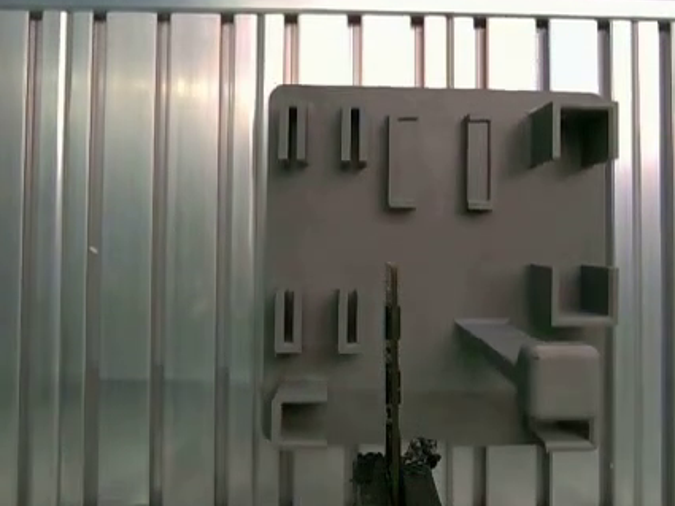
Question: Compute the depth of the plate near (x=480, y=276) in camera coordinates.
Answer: 38.1 cm

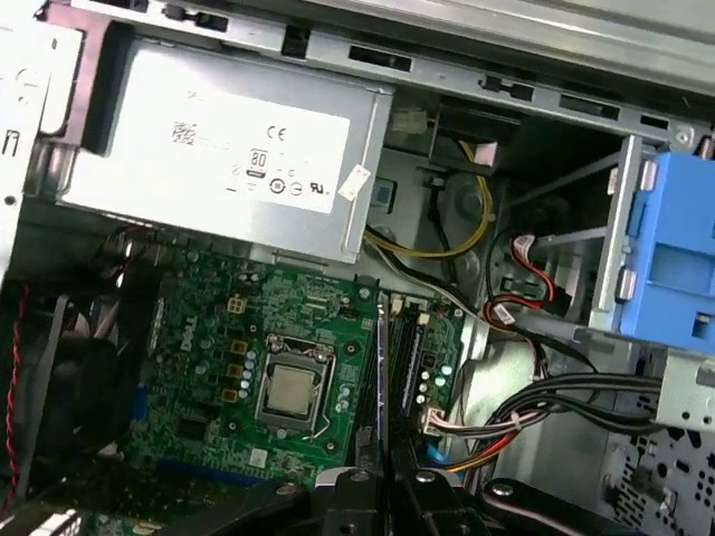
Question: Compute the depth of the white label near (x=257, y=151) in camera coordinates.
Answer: 19.2 cm

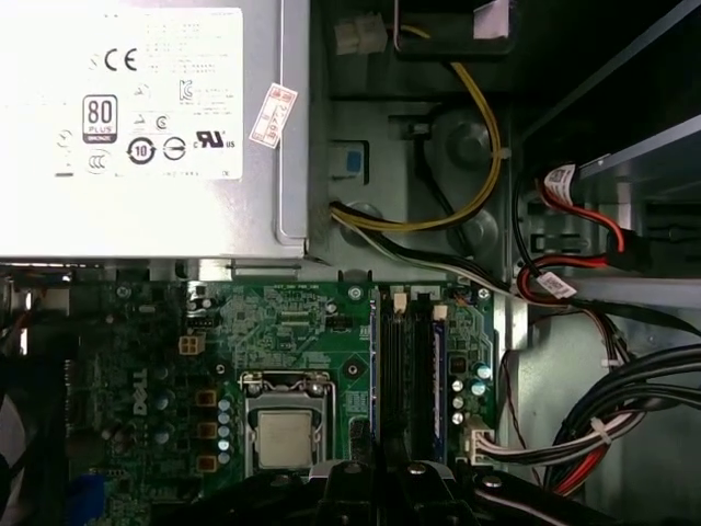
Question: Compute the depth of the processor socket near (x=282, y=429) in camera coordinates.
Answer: 23.9 cm

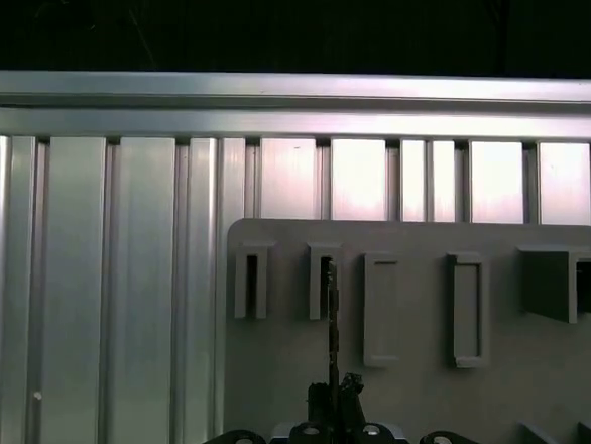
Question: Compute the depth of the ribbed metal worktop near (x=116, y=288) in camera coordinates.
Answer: 22.2 cm

